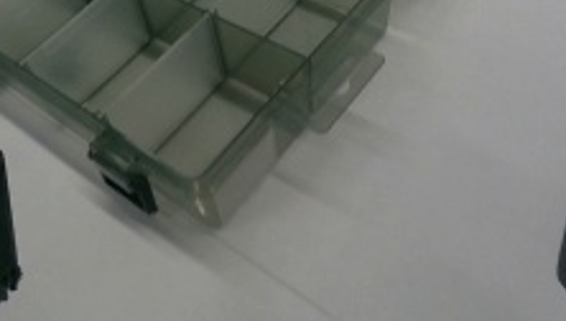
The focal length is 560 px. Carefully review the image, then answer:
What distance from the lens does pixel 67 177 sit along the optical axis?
0.770 feet

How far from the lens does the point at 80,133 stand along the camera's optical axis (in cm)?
22.7

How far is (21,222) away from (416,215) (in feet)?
0.525

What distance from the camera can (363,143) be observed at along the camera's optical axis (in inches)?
9.11

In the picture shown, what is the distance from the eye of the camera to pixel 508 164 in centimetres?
22.2

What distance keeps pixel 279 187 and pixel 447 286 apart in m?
0.071

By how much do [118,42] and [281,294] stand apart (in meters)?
0.137

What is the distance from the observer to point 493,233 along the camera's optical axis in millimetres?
208

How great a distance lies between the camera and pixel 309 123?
197 mm

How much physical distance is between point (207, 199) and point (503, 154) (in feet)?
0.386

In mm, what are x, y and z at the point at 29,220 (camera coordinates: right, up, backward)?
(-107, -25, -225)

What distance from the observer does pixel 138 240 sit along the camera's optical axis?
0.216 metres

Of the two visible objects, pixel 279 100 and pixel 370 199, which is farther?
pixel 370 199

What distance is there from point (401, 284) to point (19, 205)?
6.27 inches

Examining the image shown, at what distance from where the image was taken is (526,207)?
0.212m

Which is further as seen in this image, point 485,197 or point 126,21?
point 126,21

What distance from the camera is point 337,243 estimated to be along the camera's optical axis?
21.0cm

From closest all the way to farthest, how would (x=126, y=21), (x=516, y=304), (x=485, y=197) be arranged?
(x=516, y=304) → (x=485, y=197) → (x=126, y=21)

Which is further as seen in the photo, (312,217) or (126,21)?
(126,21)

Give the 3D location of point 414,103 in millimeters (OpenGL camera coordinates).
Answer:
(55, 24, -240)

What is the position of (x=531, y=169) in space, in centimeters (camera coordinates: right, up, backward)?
(9.4, -0.3, -22.0)

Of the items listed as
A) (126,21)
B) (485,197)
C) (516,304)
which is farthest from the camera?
(126,21)

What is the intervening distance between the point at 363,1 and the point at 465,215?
0.089 metres
